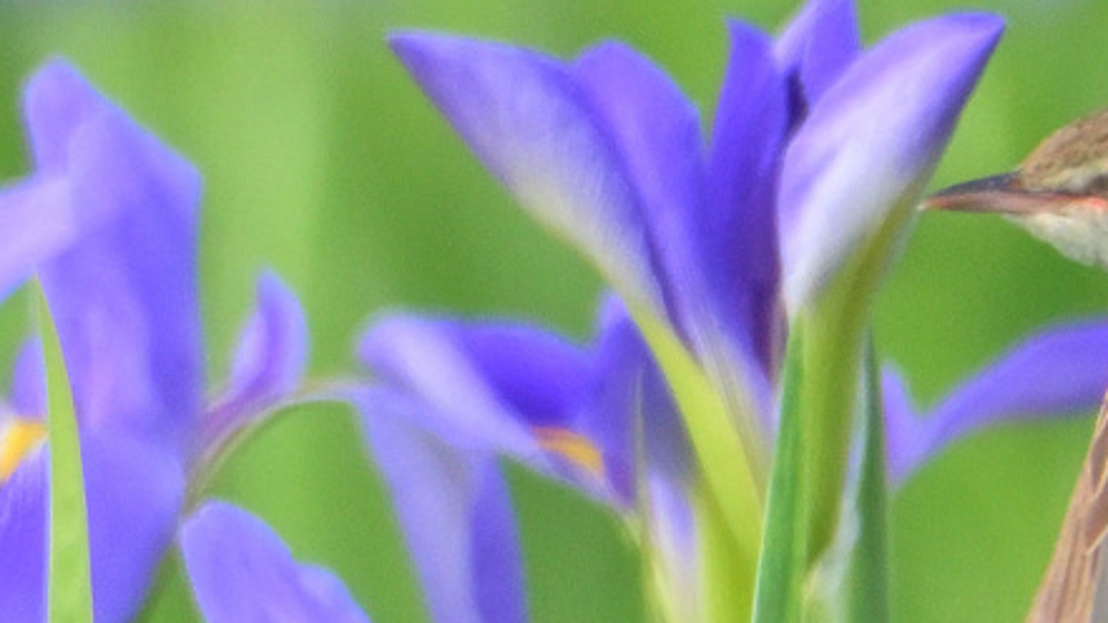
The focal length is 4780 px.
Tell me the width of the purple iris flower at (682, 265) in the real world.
Approximately 12 cm.
